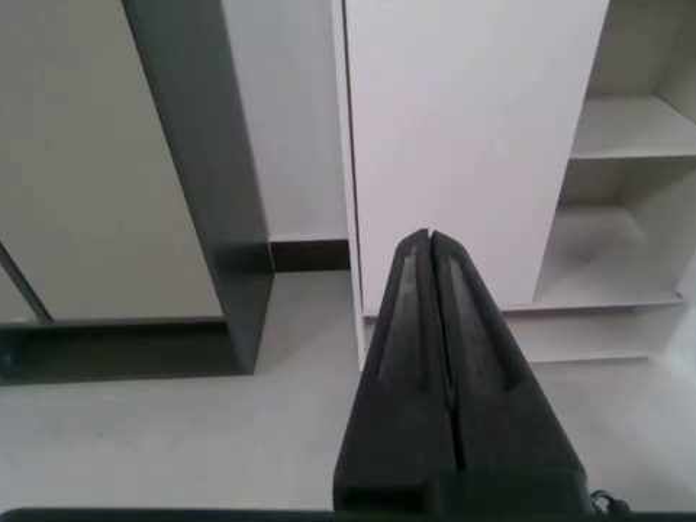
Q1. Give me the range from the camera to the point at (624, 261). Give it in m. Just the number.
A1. 0.605

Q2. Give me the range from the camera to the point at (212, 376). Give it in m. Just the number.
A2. 0.654

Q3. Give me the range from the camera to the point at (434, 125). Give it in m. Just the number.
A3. 0.445

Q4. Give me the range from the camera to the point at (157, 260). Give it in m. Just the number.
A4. 0.537

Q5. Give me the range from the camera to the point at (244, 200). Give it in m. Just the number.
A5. 0.673

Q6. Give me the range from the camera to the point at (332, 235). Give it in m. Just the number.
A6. 0.797

